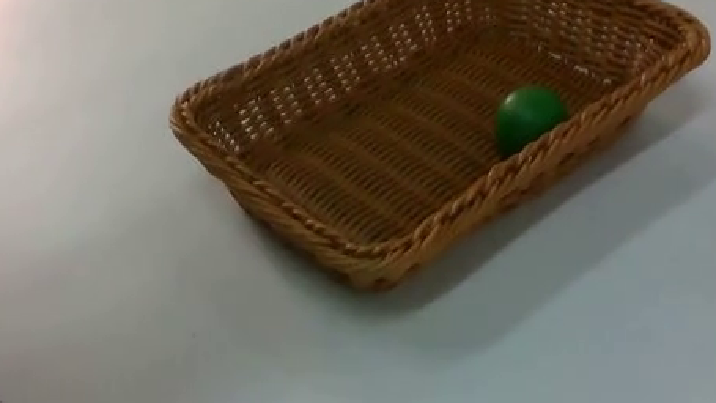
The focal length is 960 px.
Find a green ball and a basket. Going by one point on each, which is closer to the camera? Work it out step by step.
Green ball: pixel (531, 110), depth ≈ 56.6 cm
Basket: pixel (348, 137), depth ≈ 62.4 cm
Comparison: 56.6 < 62.4
Closer to the camera: green ball
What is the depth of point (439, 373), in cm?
50.2
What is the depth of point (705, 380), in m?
0.486
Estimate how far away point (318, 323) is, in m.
0.532
